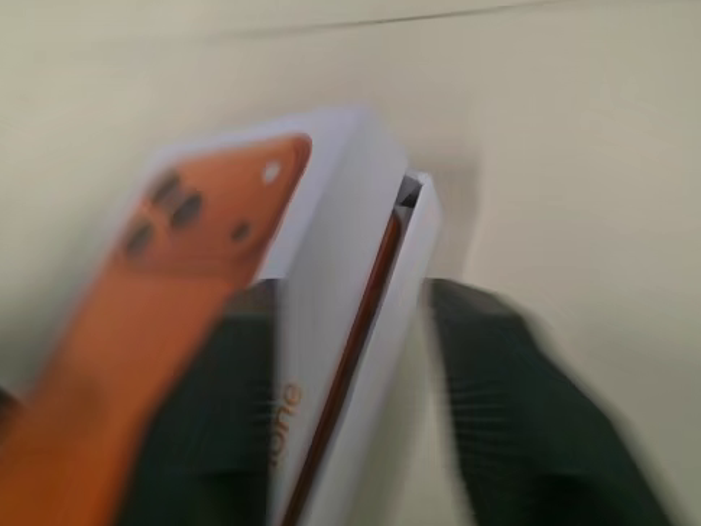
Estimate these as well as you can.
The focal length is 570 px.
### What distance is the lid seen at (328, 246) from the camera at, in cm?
13.3 centimeters.

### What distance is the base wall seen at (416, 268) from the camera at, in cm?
15.9 centimeters.

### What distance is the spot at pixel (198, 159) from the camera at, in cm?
16.5 centimeters.

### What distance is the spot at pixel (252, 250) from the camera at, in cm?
12.9 centimeters.

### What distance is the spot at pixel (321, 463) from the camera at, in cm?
12.0 centimeters.

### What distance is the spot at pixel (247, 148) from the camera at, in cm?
15.5 centimeters.

